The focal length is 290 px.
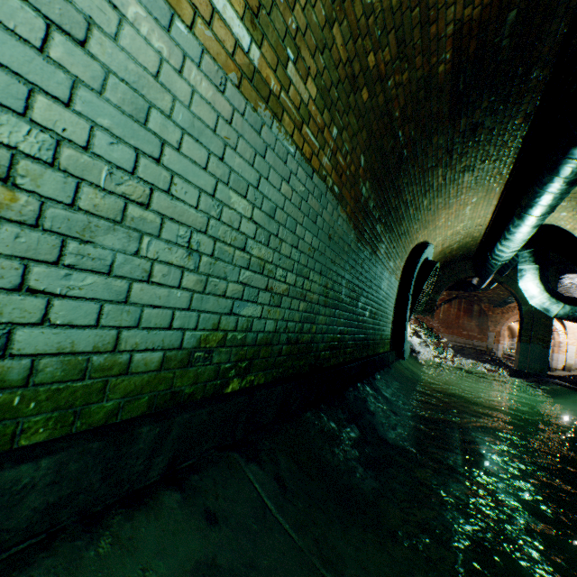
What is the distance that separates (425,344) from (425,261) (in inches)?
238

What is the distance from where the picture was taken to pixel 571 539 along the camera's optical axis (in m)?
2.09

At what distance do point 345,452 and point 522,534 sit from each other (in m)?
1.34

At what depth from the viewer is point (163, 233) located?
1.19m

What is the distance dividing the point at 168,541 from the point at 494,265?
36.9ft

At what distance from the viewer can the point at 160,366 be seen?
127 centimetres

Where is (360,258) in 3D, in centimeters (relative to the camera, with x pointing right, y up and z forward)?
(93, 39, 376)

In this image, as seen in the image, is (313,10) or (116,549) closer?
(116,549)

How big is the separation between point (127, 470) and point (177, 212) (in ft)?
3.34

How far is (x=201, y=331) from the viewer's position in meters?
1.45

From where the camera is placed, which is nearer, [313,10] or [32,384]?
[32,384]

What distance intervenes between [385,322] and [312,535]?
17.1 ft

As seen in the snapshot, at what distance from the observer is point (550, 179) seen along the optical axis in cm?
441

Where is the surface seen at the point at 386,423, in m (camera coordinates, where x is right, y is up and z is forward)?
(1.07, -1.47, 3.14)

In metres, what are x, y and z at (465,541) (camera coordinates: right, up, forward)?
(1.03, -1.47, 1.67)

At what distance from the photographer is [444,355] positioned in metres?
23.6

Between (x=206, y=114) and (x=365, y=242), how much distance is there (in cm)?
293

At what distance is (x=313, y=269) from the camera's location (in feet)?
8.31

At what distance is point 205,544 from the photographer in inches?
41.6

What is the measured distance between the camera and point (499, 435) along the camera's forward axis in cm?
430

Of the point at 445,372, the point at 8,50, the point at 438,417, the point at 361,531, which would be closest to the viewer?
the point at 8,50

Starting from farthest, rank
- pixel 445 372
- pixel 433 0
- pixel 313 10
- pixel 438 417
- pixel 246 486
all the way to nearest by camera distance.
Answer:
pixel 445 372 > pixel 438 417 > pixel 433 0 > pixel 313 10 > pixel 246 486

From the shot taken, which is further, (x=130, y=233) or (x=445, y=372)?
(x=445, y=372)
